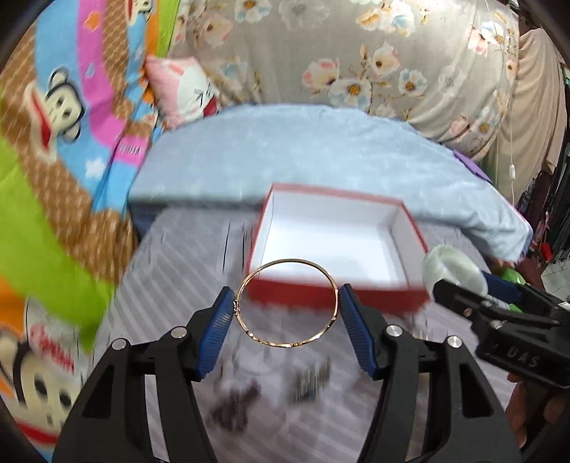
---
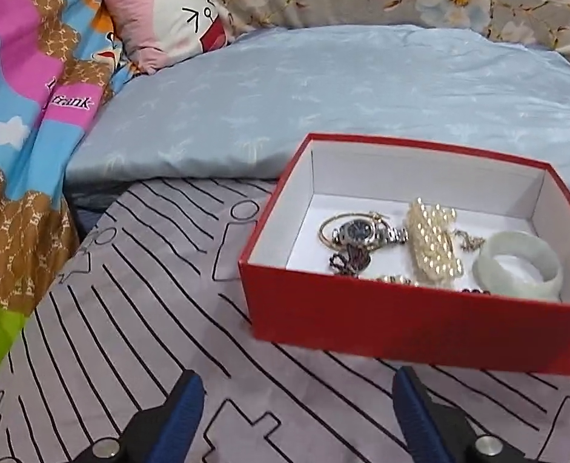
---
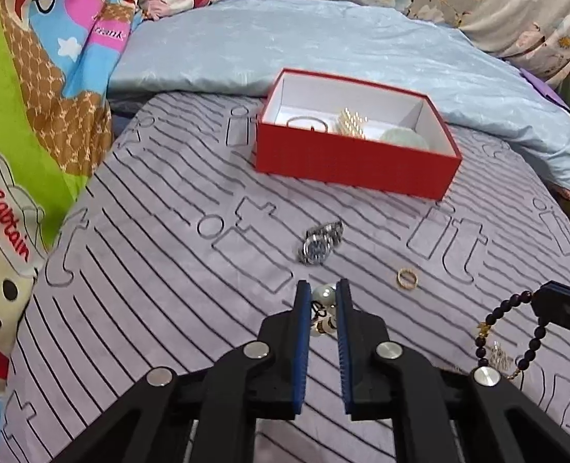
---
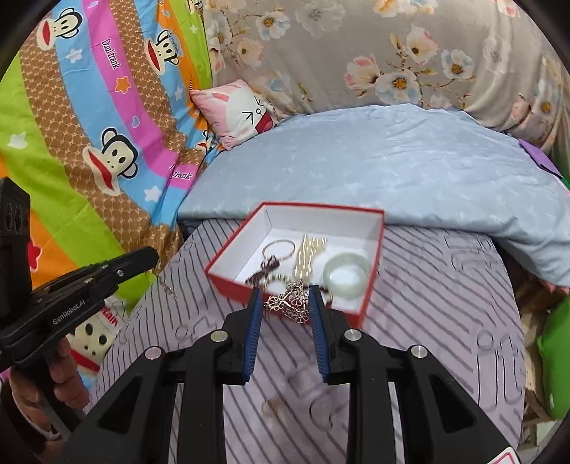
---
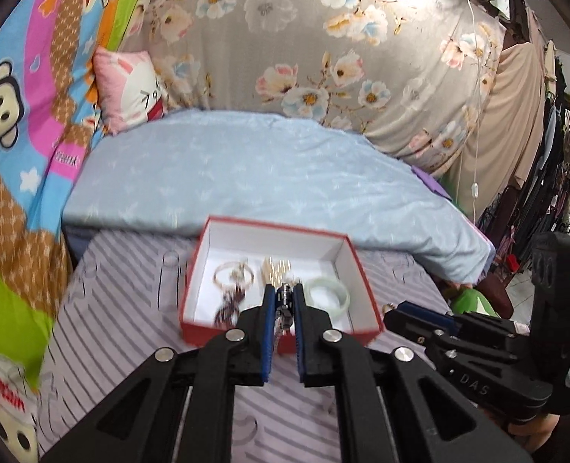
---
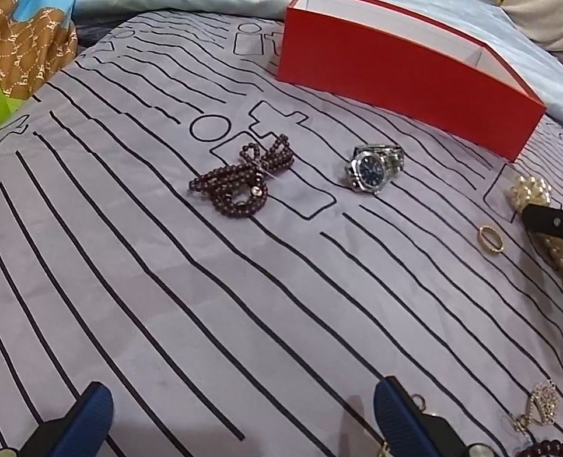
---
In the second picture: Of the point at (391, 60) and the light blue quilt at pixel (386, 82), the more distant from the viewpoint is the point at (391, 60).
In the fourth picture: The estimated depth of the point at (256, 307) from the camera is 10 centimetres.
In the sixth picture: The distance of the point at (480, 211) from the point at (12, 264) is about 28 centimetres.
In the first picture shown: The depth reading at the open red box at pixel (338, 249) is 34 centimetres.
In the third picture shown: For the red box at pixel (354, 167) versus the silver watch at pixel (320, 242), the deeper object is the red box.
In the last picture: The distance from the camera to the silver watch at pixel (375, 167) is 21 centimetres.
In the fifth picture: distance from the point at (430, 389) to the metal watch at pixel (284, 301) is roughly 8 centimetres
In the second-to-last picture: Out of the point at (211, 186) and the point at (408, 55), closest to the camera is the point at (211, 186).
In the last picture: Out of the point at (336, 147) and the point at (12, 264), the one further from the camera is the point at (336, 147).
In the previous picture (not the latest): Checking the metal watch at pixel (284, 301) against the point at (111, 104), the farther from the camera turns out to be the point at (111, 104).
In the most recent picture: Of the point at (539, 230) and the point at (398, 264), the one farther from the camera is the point at (539, 230).
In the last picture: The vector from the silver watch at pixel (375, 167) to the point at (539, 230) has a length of 13 centimetres.
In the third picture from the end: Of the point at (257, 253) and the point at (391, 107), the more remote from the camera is the point at (391, 107).
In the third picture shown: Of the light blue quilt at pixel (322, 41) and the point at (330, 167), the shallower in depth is the point at (330, 167).
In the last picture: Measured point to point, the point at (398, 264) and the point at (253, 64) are 22 centimetres apart.
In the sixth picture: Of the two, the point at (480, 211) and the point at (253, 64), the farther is the point at (253, 64).
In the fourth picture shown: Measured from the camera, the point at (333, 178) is 49 centimetres away.
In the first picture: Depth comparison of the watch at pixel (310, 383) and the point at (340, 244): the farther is the point at (340, 244).
